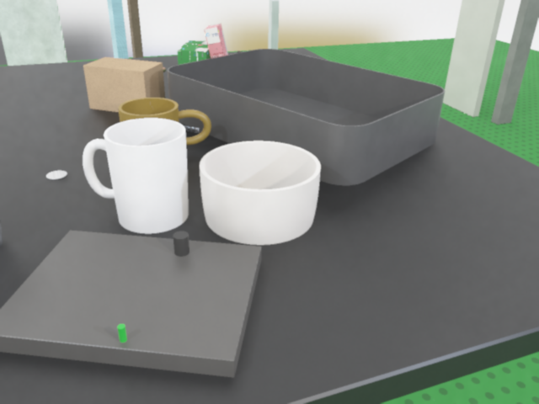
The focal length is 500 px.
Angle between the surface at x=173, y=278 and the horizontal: 0 degrees
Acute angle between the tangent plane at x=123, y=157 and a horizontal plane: 89 degrees
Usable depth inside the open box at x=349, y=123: 3in
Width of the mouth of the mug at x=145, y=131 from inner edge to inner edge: 3in
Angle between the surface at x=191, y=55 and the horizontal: 90 degrees
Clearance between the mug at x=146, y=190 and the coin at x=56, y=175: 4in
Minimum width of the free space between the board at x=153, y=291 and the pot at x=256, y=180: 1in
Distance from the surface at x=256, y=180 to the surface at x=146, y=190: 6in
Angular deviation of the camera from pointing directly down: 61 degrees
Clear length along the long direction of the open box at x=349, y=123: 14in
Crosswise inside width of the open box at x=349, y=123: 10in
